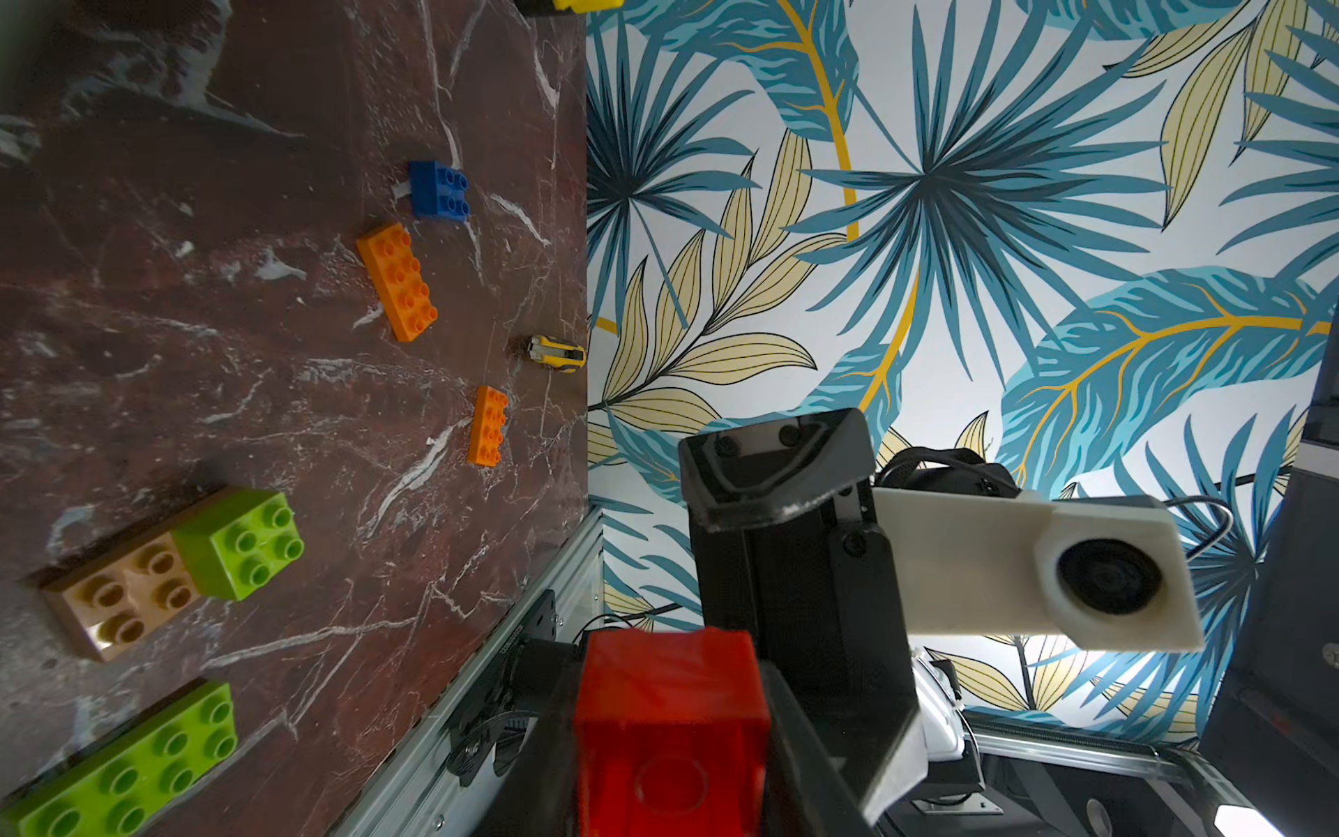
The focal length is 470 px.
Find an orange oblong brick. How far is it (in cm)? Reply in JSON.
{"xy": [383, 248], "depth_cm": 28.0}
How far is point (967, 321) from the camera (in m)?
0.645
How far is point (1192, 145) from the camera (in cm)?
56.9
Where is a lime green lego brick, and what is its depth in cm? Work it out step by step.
Position in the image: (239, 542)
Edge pixels: (219, 499), (262, 585)
Apparent size = √((262 - 219)² + (585 - 499)²) = 96 px
Actual size ≈ 3.9 cm
Depth = focal length · actual size / apparent size = 470 · 3.9 / 96 = 19.1 cm
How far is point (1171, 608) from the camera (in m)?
0.124
